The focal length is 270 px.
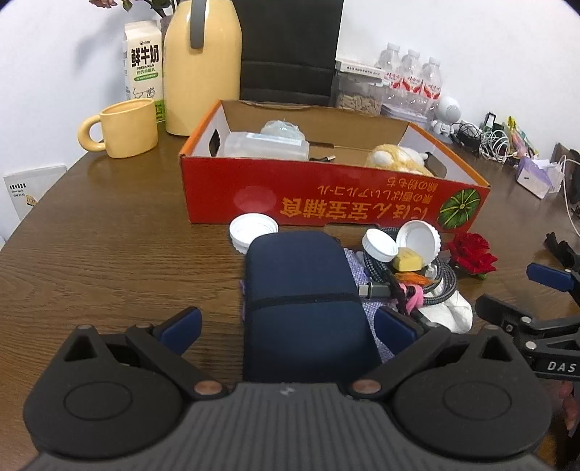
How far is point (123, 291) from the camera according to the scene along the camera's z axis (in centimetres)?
18.2

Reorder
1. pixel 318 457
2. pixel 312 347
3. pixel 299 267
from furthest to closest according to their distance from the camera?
pixel 299 267
pixel 312 347
pixel 318 457

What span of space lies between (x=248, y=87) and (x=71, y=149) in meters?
0.63

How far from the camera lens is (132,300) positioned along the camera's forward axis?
7.00 inches

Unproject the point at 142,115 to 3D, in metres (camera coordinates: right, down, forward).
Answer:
(-0.219, -0.191, 0.333)

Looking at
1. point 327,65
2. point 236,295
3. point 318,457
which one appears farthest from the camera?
point 327,65

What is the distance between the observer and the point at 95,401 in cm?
4.4

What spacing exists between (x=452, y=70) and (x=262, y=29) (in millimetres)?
542

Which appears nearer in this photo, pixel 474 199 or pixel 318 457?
pixel 318 457

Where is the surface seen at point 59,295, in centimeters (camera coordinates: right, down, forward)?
(-19.4, 4.6, 16.5)

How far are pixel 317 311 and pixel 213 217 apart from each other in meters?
0.14

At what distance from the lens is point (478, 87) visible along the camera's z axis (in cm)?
57.7

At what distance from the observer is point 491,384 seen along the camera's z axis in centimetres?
4.8

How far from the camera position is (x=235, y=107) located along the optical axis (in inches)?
14.80

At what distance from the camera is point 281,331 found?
5.37 inches

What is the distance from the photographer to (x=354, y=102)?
519 millimetres

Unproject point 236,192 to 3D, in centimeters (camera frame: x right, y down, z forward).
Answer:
(-4.4, -4.3, 22.7)

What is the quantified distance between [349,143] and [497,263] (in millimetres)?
304

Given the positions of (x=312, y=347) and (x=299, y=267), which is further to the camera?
(x=299, y=267)

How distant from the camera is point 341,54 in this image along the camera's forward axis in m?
0.55

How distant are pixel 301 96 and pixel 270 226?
1.358 ft

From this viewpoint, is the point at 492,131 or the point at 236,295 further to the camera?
the point at 492,131

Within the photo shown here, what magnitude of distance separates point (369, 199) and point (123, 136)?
1.171 ft
